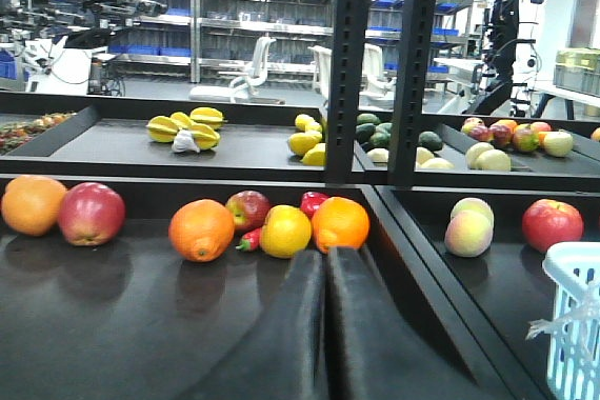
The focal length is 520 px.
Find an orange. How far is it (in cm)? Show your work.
Location: (202, 225)
Opposite edges: (181, 253), (222, 205)
Size in the image = sqrt((222 - 181)**2 + (253 - 205)**2) = 63 px
Physical size ~ 8.9 cm
Depth = focal length * physical size / size in the image = 520 * 8.9 / 63 = 73.5 cm
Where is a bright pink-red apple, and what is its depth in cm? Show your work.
Location: (92, 213)
Opposite edges: (91, 182), (91, 245)
Size in the image = 245 - 182 = 63 px
Physical size ~ 9.5 cm
Depth = focal length * physical size / size in the image = 520 * 9.5 / 63 = 78.4 cm
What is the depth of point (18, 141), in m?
1.26
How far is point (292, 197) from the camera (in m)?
0.94
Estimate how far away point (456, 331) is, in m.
0.53
